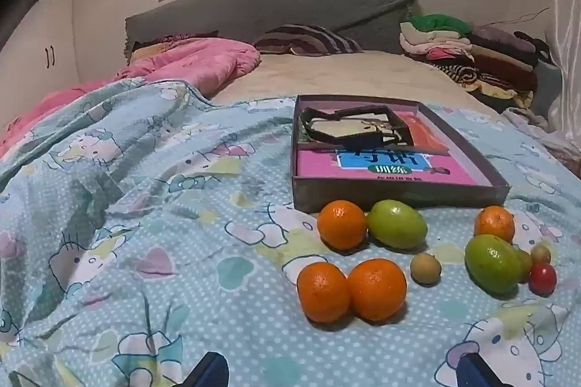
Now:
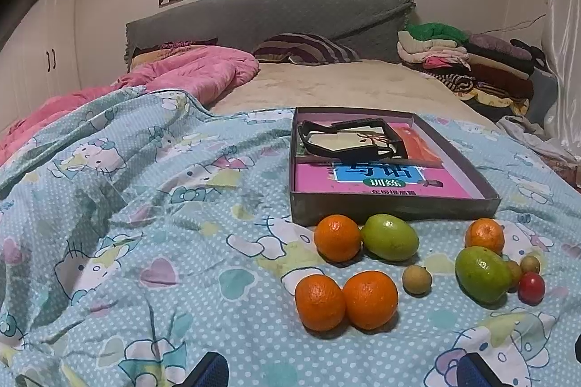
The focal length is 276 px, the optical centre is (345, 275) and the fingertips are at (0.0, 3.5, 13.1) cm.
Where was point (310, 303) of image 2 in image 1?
[313, 292]
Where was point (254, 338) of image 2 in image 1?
[253, 331]
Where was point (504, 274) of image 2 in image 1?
[516, 263]
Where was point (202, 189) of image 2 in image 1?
[201, 177]
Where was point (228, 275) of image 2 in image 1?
[226, 264]
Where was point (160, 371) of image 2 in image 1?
[155, 366]
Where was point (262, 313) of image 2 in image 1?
[262, 304]
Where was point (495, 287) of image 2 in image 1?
[507, 277]
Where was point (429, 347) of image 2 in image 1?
[440, 339]
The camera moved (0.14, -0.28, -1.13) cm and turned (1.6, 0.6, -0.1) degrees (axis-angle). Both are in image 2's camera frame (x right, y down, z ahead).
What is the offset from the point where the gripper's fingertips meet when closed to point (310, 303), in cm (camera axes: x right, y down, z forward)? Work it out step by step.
Same point in image 1: (313, 292)
Lens distortion: small
Corrected for the turn = (313, 292) rotated by (-1.6, -0.6, 0.1) degrees = (310, 300)
Parallax in y = 300 - 303 = -3 px, too small to triangulate
Estimated depth ≈ 16.8 cm
Right of the camera = (x - centre x) * depth / focal length = (310 - 345) * 16.8 / 276 = -2.1 cm
Down from the camera = (y - centre y) * depth / focal length = (303 - 275) * 16.8 / 276 = 1.7 cm
From the fingertips = (right, down, depth) - fingertips = (-2.1, 1.7, 16.8) - (0.0, 3.5, 13.1) = (-2.1, -1.8, 3.7) cm
If I closed now, would that point be between the fingertips? no
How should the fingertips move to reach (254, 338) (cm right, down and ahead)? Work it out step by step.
Same point in image 1: (253, 331)
Lens distortion: small
Corrected for the turn = (253, 331) rotated by (-1.6, -0.6, 0.1) degrees = (249, 339)
Parallax in x = 249 - 254 = -5 px, too small to triangulate
Estimated depth ≈ 16.4 cm
Right of the camera ≈ -5.7 cm
Down from the camera ≈ 3.9 cm
From the fingertips = (right, down, depth) - fingertips = (-5.7, 3.9, 16.4) - (0.0, 3.5, 13.1) = (-5.7, 0.4, 3.3) cm
If I closed now, would that point be between the fingertips? no
